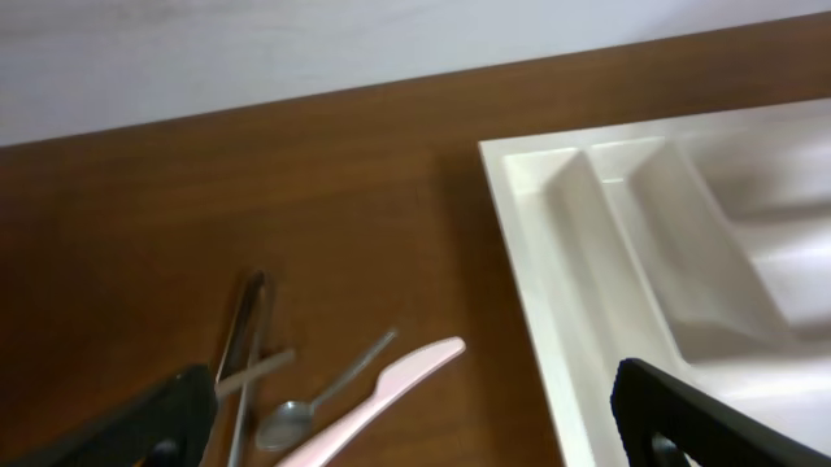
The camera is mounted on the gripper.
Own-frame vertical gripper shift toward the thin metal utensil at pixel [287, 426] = Down.
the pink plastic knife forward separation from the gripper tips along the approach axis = 18 centimetres.
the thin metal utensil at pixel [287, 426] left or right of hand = Left.
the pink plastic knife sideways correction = 1 centimetre to the left.
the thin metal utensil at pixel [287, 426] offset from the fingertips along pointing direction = 15 centimetres.
